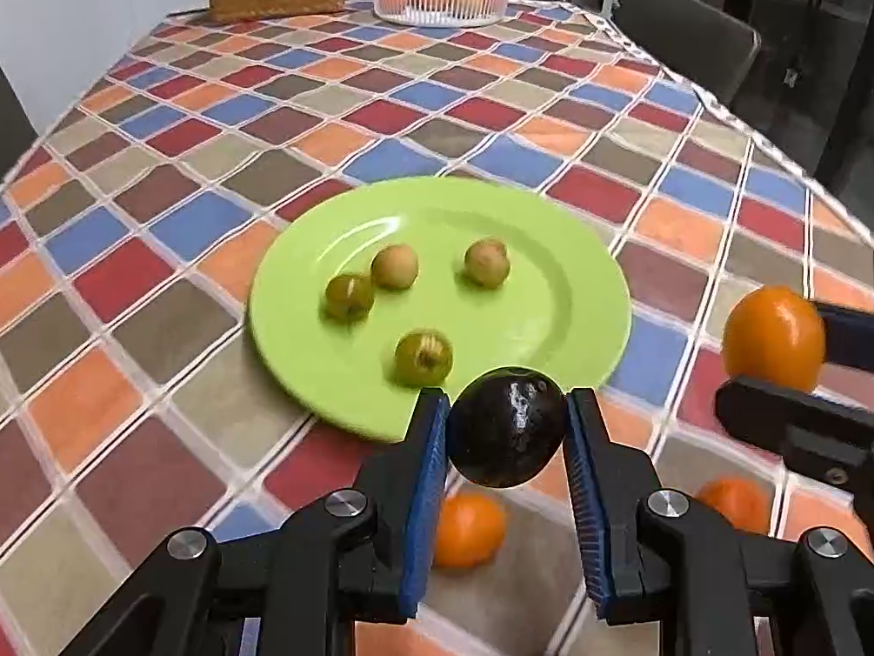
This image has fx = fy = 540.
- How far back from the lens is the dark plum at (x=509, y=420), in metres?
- I'd estimate 0.107 m.
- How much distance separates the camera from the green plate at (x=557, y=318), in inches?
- Roughly 12.2 in.
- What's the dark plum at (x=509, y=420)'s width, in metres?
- That'd be about 0.024 m.
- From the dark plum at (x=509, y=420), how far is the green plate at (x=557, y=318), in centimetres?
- It's about 20.6 cm.
